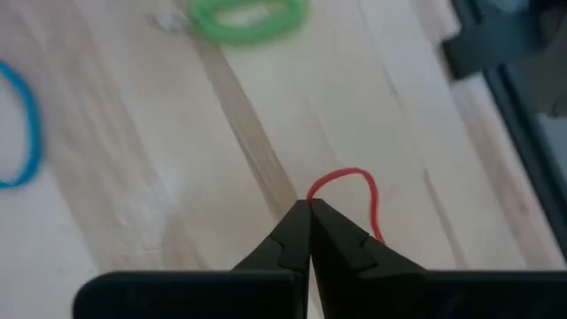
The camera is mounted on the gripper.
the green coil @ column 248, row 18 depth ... 14.9 cm
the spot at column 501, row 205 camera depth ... 16.2 cm
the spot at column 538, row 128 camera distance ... 16.3 cm
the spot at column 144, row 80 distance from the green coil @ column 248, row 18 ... 6.2 cm
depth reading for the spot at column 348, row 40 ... 15.5 cm
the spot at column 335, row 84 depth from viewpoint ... 15.4 cm
